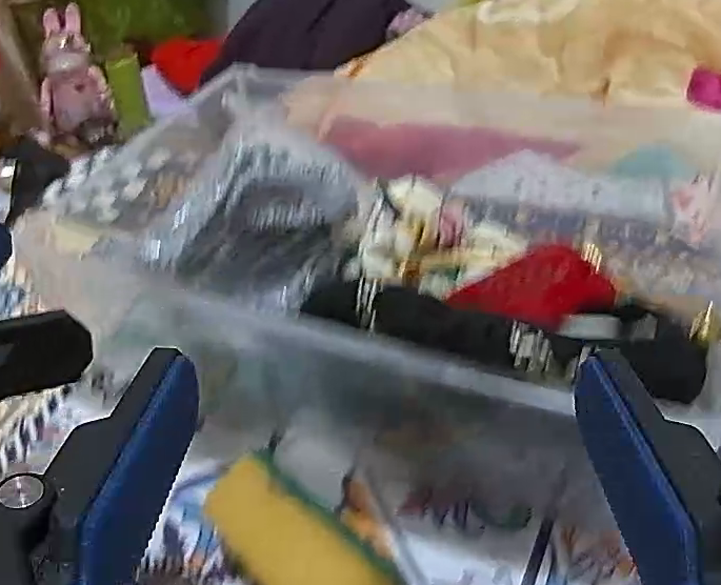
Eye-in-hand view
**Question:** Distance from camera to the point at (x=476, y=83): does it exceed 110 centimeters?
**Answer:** no

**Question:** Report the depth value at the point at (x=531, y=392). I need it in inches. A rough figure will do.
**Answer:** 6

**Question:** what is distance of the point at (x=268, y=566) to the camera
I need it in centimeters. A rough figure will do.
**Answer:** 17

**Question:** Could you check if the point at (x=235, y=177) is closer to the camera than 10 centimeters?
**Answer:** no

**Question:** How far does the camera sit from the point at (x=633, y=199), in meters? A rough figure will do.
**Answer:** 0.28

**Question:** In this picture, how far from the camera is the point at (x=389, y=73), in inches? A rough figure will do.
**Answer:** 31

